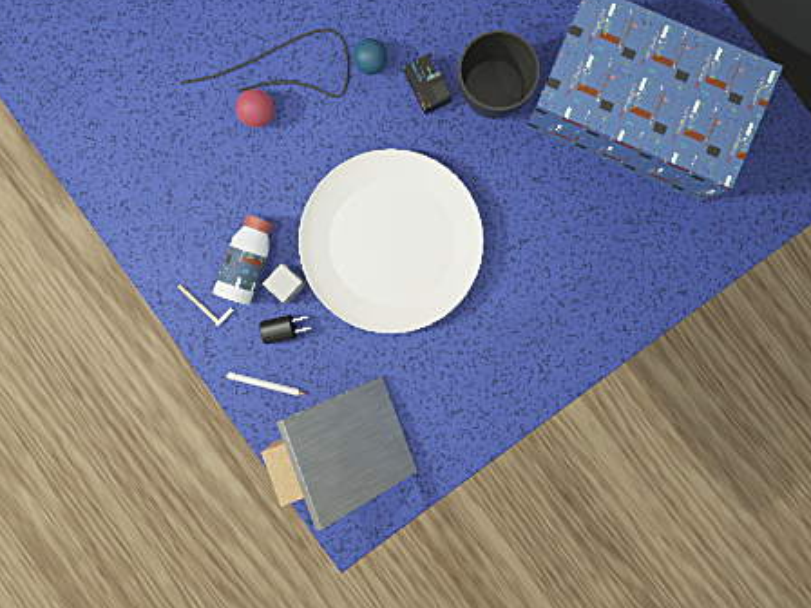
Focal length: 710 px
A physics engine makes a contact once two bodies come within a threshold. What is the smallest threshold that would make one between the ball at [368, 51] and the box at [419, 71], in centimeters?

2.0

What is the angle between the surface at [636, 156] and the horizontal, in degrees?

89

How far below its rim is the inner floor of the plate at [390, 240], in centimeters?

2.0

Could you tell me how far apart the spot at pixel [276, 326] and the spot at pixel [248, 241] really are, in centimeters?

9.9

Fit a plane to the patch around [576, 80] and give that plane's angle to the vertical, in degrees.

90

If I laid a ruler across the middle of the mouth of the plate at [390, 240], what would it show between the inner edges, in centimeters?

20.5

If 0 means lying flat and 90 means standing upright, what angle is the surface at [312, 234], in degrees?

34

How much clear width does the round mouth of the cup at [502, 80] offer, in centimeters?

8.1

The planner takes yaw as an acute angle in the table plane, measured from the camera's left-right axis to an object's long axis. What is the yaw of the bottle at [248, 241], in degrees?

71

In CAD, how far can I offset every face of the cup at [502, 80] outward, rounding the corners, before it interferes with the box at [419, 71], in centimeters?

1.1

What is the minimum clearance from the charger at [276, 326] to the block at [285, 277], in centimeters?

1.4

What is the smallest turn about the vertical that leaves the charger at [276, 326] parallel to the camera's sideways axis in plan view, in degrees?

13

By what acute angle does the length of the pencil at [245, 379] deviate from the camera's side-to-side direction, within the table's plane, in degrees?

14

